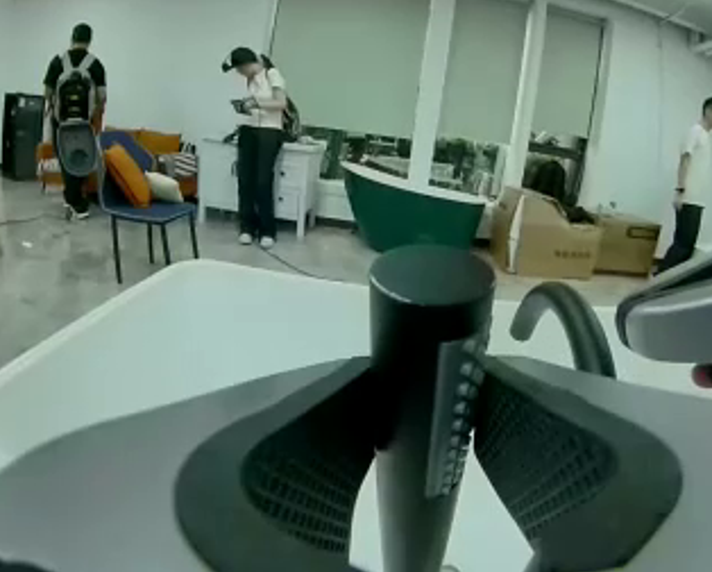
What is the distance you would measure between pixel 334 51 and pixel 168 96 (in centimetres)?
177.7

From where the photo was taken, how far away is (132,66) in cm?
290.0

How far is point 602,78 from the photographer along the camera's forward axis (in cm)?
237.7

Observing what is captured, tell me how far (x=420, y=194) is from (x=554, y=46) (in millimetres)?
2115

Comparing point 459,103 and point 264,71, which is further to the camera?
point 459,103

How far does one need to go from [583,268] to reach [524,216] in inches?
28.76

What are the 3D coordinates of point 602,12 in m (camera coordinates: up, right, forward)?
(2.519, 2.323, 2.031)

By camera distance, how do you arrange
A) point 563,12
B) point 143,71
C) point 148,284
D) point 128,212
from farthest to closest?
point 143,71 > point 563,12 > point 128,212 > point 148,284

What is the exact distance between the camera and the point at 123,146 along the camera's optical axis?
5.441 ft

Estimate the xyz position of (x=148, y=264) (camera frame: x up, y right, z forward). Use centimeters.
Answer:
(8.2, -129.7, 206.6)

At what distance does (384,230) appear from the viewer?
100.92 inches

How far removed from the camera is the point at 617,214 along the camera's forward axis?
2513mm

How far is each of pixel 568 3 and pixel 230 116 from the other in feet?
11.52

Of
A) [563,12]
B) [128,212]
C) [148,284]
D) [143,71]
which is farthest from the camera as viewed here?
[143,71]

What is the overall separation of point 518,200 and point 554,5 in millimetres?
2061

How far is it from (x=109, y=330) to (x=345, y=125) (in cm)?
291.2

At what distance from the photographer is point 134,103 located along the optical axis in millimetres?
3058

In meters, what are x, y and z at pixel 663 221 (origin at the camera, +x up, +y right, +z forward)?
(0.513, 3.290, 2.776)

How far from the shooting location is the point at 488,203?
297.7 cm

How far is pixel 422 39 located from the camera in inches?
101.02

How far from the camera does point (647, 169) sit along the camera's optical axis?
101.94 inches

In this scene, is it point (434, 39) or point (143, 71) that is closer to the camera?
point (434, 39)

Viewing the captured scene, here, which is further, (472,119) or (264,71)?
(472,119)
